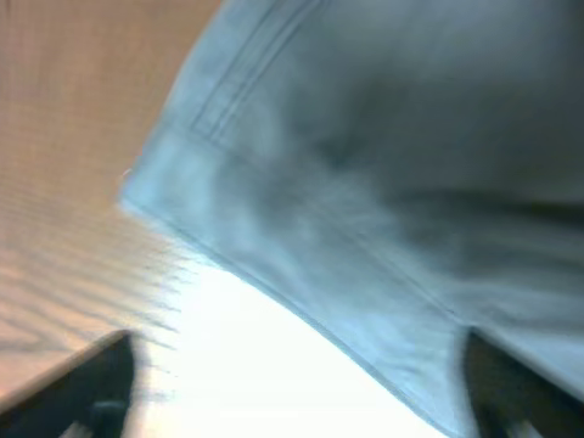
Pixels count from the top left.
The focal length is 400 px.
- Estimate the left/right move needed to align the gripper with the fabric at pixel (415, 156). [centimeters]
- Right by 3.9 centimeters
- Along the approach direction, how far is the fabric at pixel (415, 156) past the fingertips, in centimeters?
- 5.2 centimeters
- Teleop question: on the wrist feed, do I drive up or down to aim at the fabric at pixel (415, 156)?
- Up
